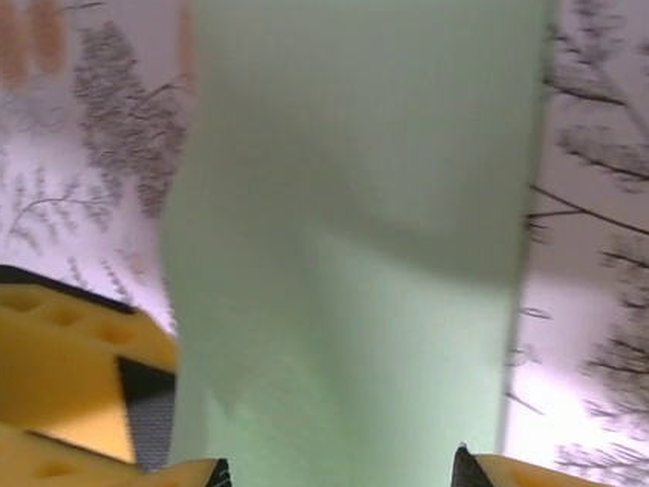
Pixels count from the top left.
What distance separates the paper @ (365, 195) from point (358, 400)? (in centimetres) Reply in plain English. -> 5.1cm
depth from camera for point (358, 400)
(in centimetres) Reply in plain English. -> Roughly 14.6cm from the viewpoint.
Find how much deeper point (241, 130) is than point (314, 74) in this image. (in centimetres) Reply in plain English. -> 2.2cm.
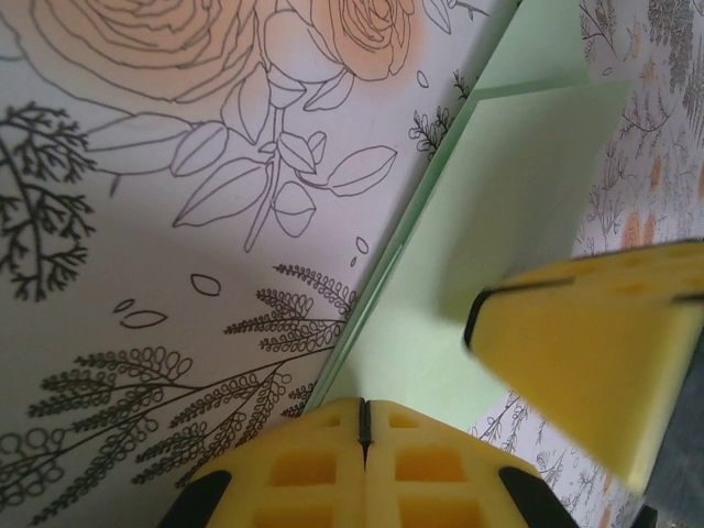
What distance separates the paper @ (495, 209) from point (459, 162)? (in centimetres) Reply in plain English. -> 2.3cm
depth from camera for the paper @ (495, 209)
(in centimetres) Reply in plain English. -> Roughly 12.2cm from the viewpoint.
